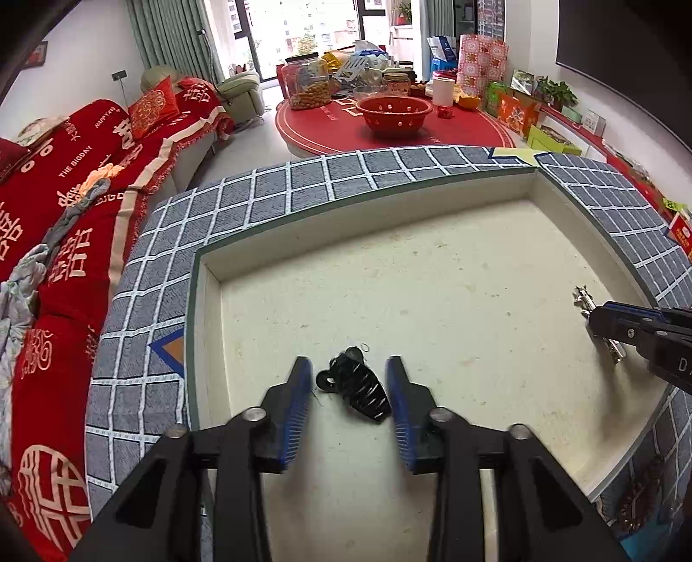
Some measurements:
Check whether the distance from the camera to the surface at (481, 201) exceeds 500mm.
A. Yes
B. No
B. No
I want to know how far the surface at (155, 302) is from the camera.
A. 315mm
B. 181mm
B. 181mm
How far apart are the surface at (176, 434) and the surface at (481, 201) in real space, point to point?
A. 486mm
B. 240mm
B. 240mm
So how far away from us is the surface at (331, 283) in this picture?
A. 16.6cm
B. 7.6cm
A. 16.6cm
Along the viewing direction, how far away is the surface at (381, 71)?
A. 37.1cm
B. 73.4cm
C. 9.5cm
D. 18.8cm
B. 73.4cm
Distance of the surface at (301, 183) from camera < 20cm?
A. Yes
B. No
B. No
